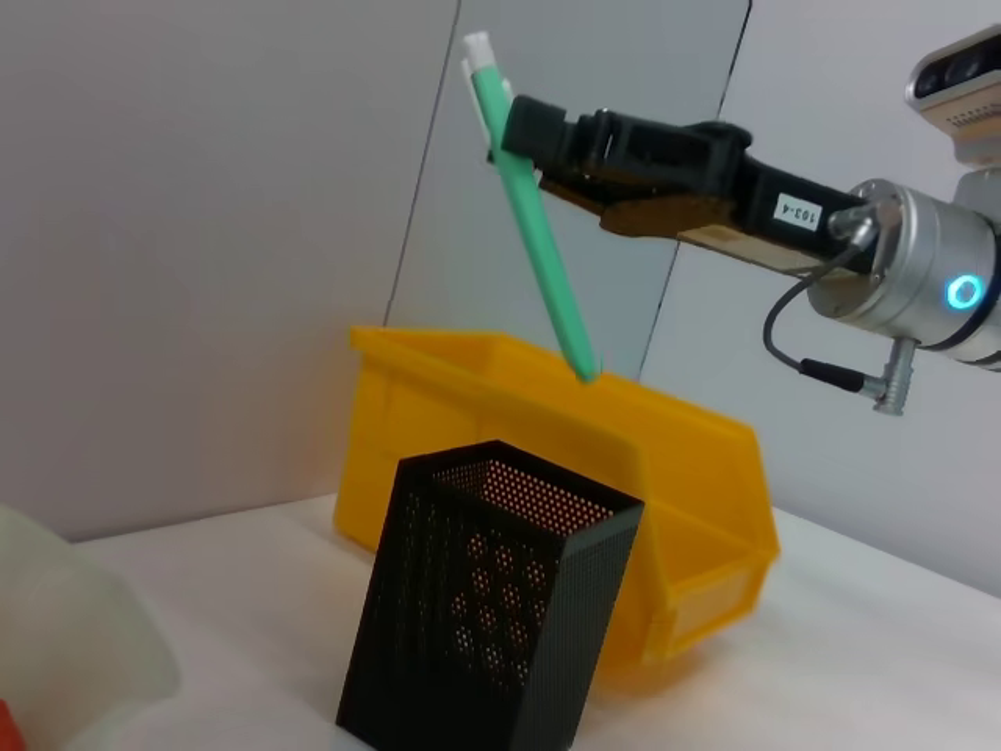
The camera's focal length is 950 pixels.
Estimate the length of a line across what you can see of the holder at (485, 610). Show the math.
True size ≈ 9.5 cm
Edges: (371, 578), (604, 638)
Size in pixels = √((604 − 371)² + (638 − 578)²) = 241 px
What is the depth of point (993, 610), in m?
0.715
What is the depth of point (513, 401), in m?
0.452
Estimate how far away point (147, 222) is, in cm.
43.5
